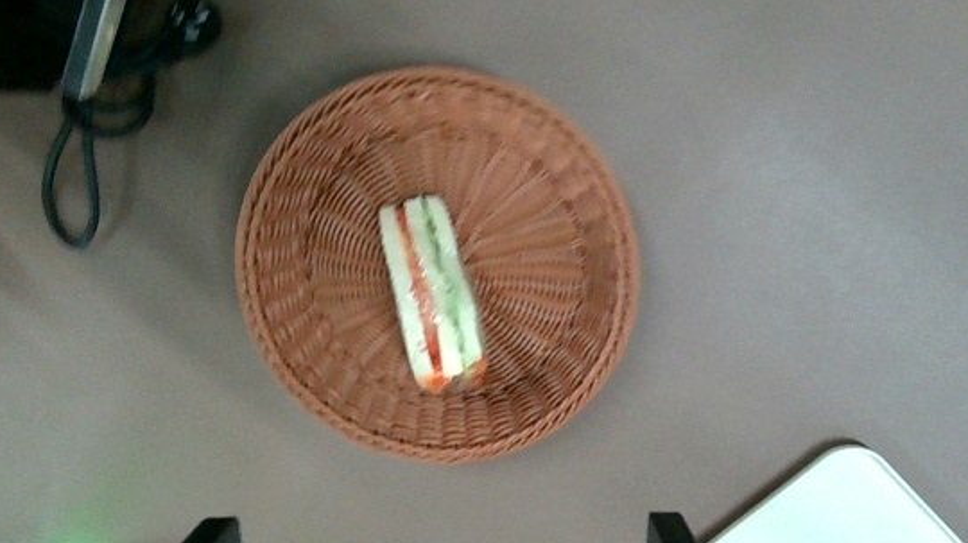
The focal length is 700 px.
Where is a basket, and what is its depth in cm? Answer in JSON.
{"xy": [585, 196], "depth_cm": 50.4}
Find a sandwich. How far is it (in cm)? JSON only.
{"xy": [431, 294], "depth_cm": 47.1}
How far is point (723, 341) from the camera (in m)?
0.561
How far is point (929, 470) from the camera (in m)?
0.581
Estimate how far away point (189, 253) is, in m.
0.564
